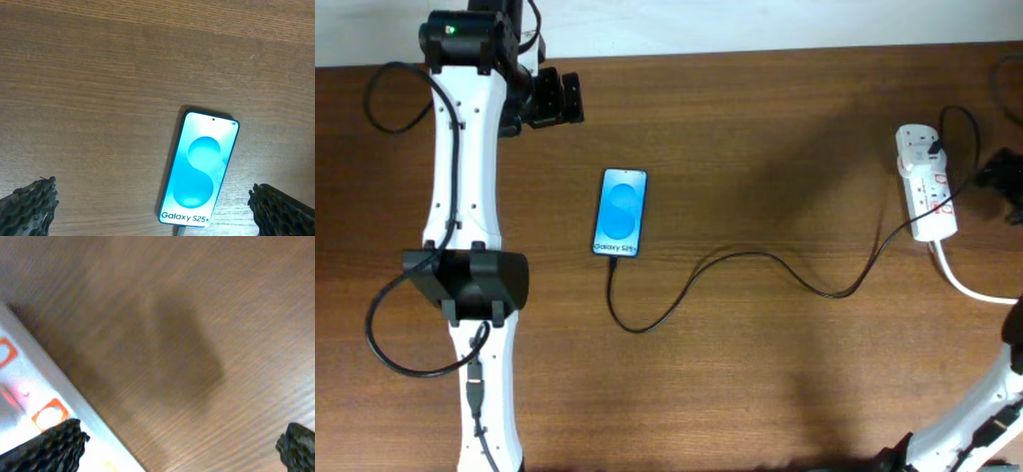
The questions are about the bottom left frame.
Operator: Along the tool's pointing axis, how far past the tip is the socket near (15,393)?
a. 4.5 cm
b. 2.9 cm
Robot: a
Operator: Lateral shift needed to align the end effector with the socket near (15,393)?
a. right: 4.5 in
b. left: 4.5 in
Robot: b
